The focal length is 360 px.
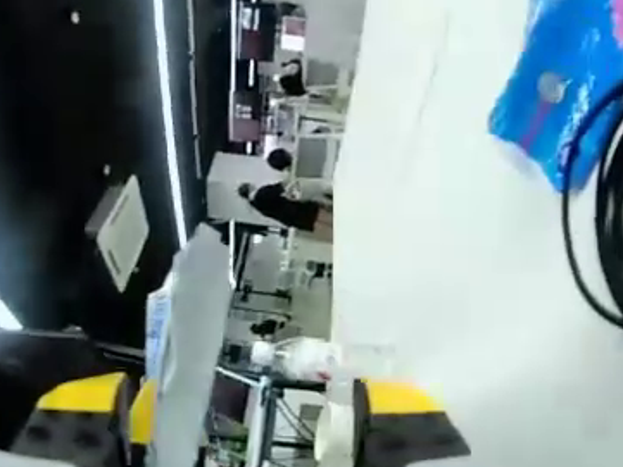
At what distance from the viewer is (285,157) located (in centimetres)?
304.8

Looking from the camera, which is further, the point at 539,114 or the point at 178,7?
the point at 178,7

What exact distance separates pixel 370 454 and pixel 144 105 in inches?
160.68

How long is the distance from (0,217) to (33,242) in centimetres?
42.2

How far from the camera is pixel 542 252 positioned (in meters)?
0.20

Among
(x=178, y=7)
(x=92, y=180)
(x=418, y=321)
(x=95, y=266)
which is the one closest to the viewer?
(x=418, y=321)

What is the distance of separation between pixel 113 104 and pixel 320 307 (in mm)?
4018

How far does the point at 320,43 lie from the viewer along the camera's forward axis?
1283mm

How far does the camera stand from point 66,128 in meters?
2.30

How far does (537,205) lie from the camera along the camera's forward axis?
0.690 ft

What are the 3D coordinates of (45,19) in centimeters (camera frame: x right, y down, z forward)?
(-179.8, -155.0, 170.5)

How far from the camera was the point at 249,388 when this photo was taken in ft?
2.42

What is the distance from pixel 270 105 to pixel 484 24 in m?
3.72

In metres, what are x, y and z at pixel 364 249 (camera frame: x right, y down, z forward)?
(0.104, 0.030, 0.697)

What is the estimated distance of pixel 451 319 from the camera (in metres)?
0.31

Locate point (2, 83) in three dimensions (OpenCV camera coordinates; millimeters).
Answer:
(-1899, -970, 1510)

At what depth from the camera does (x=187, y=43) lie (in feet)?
14.23

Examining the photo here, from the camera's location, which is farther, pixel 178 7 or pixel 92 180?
pixel 178 7

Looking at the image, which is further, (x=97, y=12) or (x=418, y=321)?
(x=97, y=12)

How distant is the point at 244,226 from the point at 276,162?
2.28m

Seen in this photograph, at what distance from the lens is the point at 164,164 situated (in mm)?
4228

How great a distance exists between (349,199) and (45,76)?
2.44m

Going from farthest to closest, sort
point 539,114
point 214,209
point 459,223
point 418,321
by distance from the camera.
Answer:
point 214,209, point 418,321, point 459,223, point 539,114
